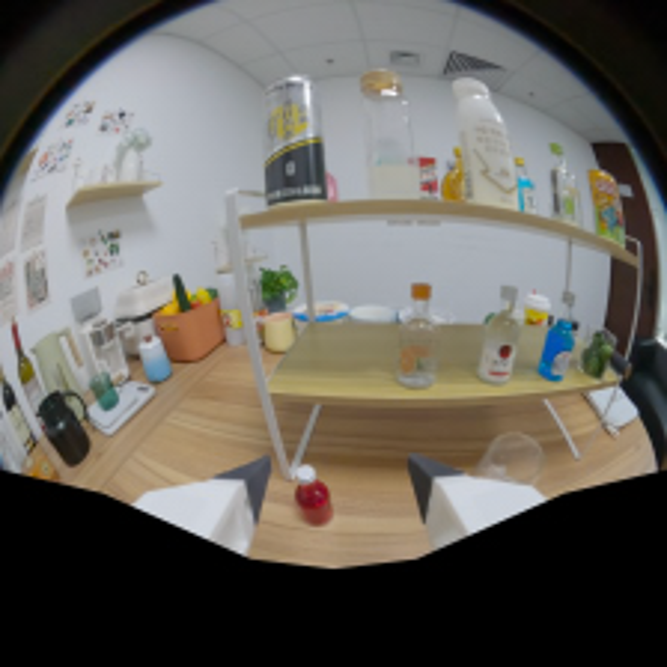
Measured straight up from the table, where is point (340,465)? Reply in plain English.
It's 0.0cm up.
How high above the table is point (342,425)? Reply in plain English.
It's 0.0cm up.
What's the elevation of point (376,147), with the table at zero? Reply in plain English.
It's 37.8cm up.
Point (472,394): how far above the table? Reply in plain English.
Its height is 15.9cm.
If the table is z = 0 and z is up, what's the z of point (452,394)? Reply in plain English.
Its height is 15.8cm.
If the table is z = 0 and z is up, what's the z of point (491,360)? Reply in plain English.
Its height is 18.6cm.
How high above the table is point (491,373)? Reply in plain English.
Its height is 17.2cm.
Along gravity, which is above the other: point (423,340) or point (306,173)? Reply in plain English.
Point (306,173) is higher.
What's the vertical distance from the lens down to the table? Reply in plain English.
It's 30.3cm up.
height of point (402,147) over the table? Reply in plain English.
It's 37.7cm up.
